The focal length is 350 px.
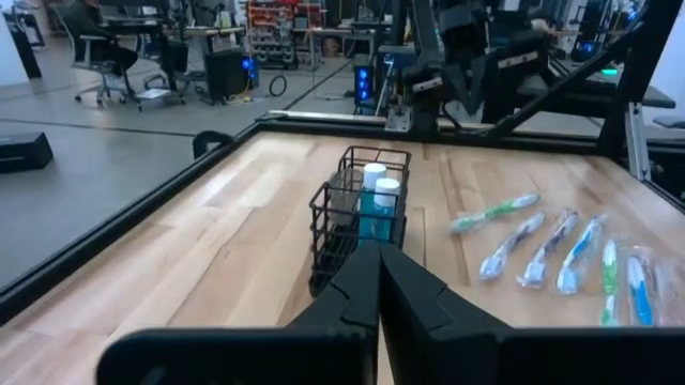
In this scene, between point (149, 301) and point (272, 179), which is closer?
point (149, 301)

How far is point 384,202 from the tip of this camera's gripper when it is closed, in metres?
0.247

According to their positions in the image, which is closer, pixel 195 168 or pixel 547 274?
pixel 547 274

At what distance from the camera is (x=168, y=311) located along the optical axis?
34.5 centimetres

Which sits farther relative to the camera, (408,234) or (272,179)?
(272,179)

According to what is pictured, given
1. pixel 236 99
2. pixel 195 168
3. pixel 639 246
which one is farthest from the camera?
pixel 236 99

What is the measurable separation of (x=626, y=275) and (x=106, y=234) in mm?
625

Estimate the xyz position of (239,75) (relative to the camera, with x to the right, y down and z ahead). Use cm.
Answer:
(-116.3, -132.8, 378.2)

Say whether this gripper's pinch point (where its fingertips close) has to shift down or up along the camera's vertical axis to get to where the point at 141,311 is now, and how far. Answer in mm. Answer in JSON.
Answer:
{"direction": "down", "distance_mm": 96}

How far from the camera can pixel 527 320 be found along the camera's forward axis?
0.347 metres

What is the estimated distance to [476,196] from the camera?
0.563 meters

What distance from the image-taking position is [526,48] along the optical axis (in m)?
0.443

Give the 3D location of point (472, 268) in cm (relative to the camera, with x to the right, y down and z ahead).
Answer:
(15.0, 8.6, 40.9)

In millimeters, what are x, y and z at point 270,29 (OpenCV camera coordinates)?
(-925, -2060, 4245)

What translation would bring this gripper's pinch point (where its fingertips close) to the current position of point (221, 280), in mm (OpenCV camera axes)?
(-148, 74, 273)

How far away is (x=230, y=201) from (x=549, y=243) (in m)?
0.447

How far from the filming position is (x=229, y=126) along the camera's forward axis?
319.8cm

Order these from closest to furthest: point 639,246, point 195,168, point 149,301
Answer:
point 149,301 < point 639,246 < point 195,168

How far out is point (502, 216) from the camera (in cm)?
51.0

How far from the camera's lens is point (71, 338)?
31.5 cm

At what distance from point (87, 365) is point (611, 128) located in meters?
0.894

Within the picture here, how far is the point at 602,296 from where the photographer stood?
1.232ft

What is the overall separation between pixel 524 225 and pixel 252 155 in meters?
0.488

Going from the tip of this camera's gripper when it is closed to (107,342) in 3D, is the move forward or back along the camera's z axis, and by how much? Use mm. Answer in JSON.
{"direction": "forward", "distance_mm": 204}

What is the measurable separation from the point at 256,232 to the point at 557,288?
366 millimetres

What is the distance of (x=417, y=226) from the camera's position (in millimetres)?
483

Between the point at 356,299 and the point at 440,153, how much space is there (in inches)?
26.85
